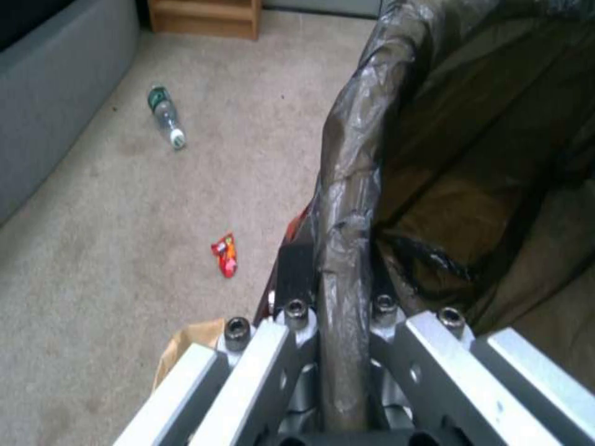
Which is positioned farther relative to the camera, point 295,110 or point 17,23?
point 295,110

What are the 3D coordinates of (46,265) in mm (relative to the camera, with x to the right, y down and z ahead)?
(-463, 54, 556)

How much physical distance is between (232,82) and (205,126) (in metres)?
0.236

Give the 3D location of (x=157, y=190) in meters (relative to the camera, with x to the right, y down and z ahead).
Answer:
(-0.322, -0.062, 0.699)

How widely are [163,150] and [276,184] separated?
0.305 meters

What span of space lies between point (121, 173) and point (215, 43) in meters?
0.691

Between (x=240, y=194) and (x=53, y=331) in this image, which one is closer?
(x=53, y=331)

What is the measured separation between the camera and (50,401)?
0.430m

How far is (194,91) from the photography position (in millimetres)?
980

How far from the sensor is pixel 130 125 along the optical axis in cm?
83.6

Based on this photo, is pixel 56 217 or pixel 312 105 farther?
pixel 312 105

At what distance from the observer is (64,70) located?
71.6cm

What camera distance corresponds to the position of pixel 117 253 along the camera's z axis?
58.9 cm

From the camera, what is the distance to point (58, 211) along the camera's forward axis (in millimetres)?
633

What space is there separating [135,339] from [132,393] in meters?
0.068

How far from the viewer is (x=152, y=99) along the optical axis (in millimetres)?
826

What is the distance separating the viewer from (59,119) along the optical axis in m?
0.711

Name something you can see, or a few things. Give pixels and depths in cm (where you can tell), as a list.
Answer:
- small red wrapper (225, 255): 60.5 cm
- brown paper bag (183, 346)
- bag-covered lip (348, 204)
